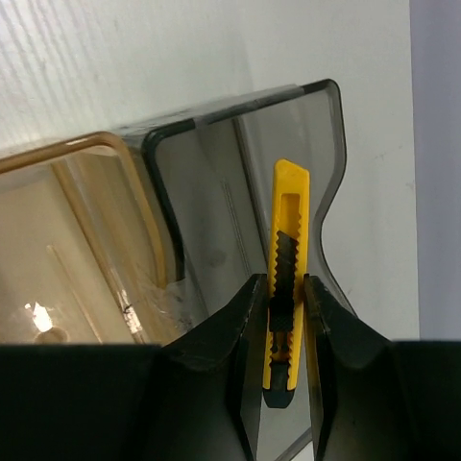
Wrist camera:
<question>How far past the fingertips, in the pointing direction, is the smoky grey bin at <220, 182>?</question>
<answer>2.3 inches</answer>
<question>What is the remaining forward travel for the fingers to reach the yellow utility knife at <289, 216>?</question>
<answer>0.3 inches</answer>
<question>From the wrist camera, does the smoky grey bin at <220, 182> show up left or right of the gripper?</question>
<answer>left</answer>
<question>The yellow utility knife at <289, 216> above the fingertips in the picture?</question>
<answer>yep</answer>
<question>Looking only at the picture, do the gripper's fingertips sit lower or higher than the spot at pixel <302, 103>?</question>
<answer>lower</answer>
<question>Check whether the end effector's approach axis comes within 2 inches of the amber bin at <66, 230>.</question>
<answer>nope</answer>
